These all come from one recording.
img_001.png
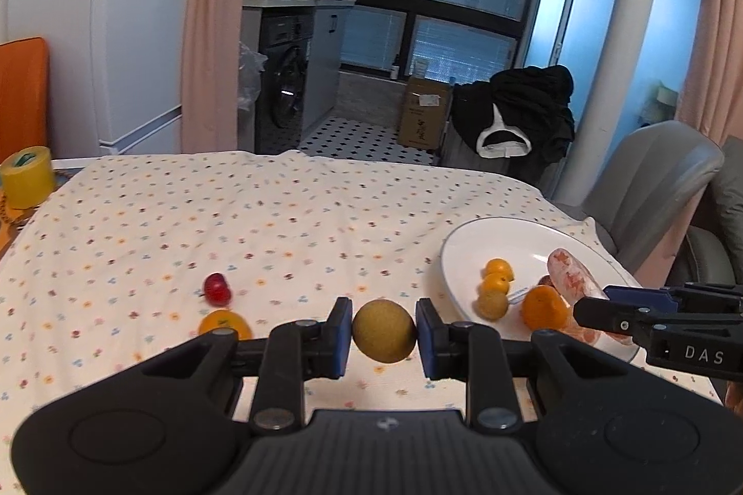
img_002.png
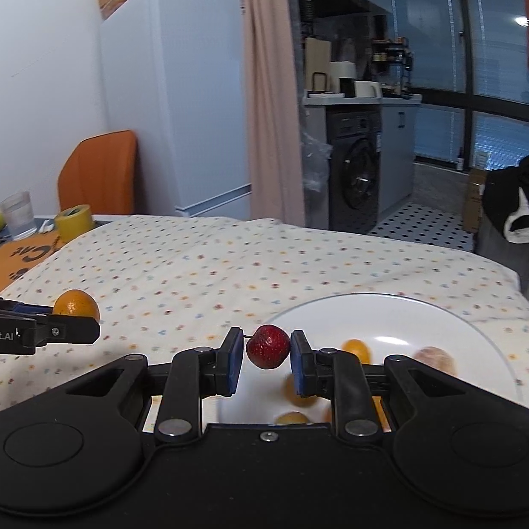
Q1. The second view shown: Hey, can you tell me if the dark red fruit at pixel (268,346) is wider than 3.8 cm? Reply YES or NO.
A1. NO

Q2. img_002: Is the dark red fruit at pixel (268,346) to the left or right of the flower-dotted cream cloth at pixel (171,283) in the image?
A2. Right

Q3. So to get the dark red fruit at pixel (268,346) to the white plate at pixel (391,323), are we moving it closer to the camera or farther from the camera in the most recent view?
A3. Farther

